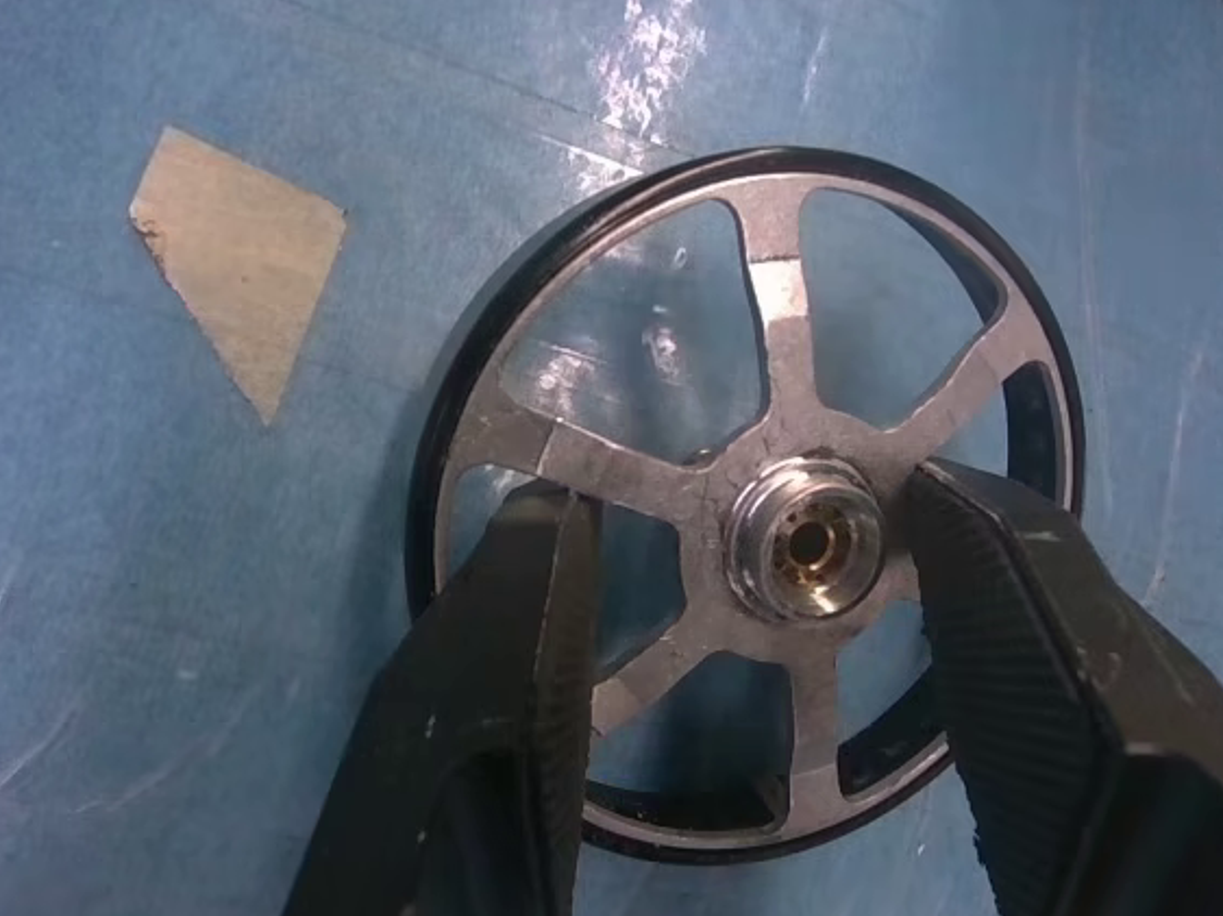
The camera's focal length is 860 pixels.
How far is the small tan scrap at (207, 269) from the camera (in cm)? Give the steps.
Actual size ≈ 2.1 cm
Edge pixels: (144, 239), (311, 319)
Apparent size = sqrt((311 - 144)^2 + (319 - 239)^2) = 185 px
Depth = focal length * actual size / apparent size = 860 * 2.1 / 185 = 9.8 cm
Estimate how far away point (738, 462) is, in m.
0.098
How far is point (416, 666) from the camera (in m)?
0.069
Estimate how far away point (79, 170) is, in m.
0.101
